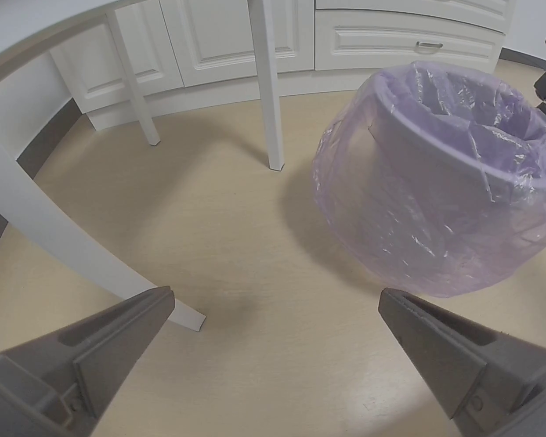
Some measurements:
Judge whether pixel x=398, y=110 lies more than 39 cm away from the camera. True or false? false
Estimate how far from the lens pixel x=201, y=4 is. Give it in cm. 39.9 cm or so.
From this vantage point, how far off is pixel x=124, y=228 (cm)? Estimated at 42.0 cm.
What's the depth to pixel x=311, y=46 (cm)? Estimated at 52.3 cm.
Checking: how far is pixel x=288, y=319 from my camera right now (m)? Roughly 0.313 m from the viewpoint.
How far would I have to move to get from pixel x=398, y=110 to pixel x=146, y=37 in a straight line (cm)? Around 65.7 cm.
